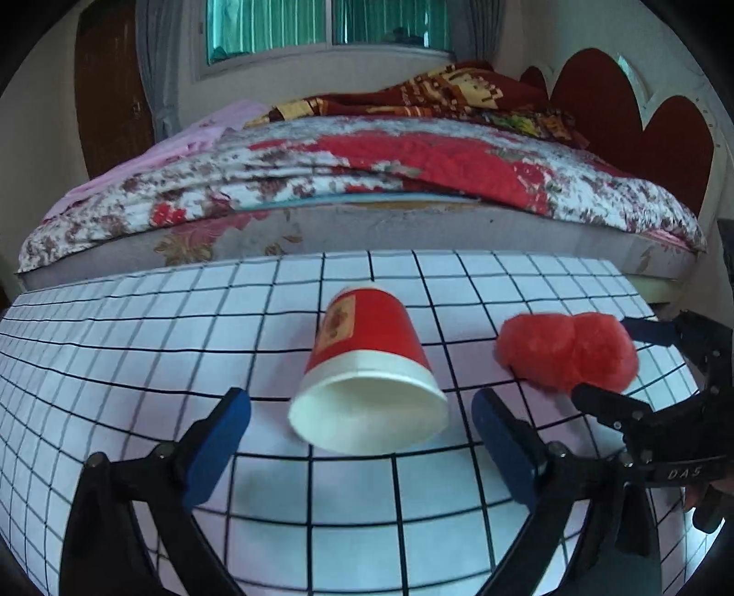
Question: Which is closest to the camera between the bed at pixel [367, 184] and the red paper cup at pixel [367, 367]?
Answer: red paper cup

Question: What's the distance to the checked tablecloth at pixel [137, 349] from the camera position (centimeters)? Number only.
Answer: 19.1

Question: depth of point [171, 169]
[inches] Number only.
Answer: 11.8

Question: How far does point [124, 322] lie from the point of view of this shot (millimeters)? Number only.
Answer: 214

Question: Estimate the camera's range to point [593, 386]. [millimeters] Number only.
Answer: 109

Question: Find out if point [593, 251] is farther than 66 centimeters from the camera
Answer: No

